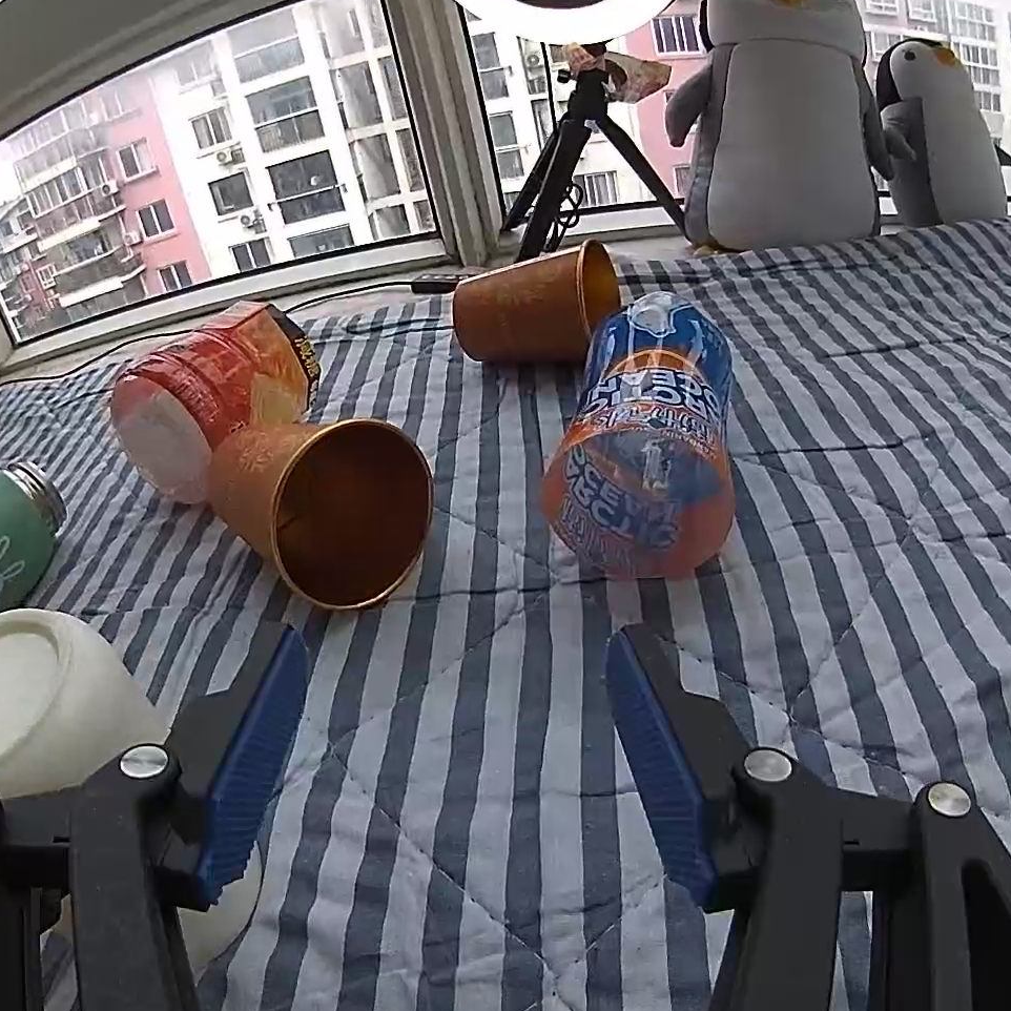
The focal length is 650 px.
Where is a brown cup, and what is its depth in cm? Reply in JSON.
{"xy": [529, 310], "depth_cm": 33.7}
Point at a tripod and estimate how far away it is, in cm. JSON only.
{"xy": [540, 206], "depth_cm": 46.9}
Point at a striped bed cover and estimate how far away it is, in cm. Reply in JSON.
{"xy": [1007, 557], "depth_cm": 17.8}
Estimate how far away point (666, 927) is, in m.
0.125
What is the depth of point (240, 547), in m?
0.293
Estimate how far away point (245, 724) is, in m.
0.086
